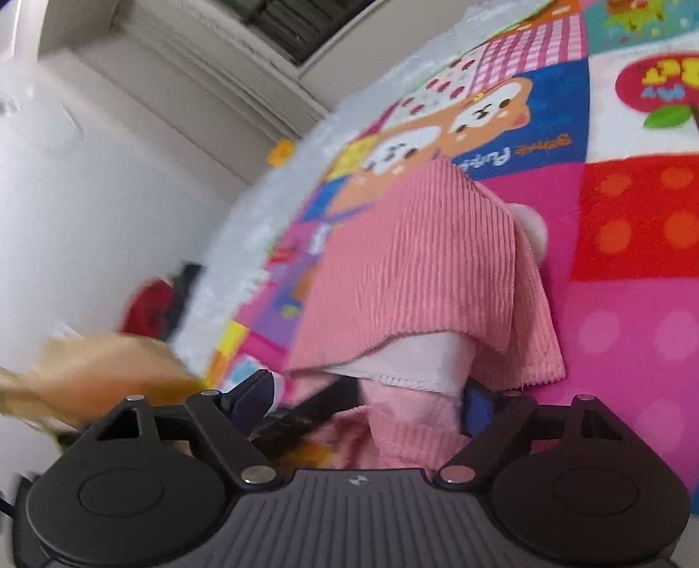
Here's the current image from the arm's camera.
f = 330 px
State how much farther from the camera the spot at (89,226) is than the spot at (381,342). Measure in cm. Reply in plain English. From the viewpoint, the spot at (89,226) is farther than the spot at (381,342) by approximately 120 cm.
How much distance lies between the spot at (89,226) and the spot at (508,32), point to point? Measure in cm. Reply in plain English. As the crow flies, the spot at (89,226) to the spot at (508,32) is 186 cm.
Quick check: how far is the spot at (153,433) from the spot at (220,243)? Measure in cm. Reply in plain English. A straight line from the spot at (153,433) to the spot at (220,243) would be 133 cm long.
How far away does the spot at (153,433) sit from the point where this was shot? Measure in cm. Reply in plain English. In camera coordinates, the spot at (153,433) has a depth of 7 cm.
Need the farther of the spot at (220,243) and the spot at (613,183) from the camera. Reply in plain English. Out of the spot at (220,243) and the spot at (613,183), the one further from the camera is the spot at (220,243).
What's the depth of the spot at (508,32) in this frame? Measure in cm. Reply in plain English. The distance from the camera to the spot at (508,32) is 41 cm.
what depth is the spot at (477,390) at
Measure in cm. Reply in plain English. The depth of the spot at (477,390) is 11 cm.
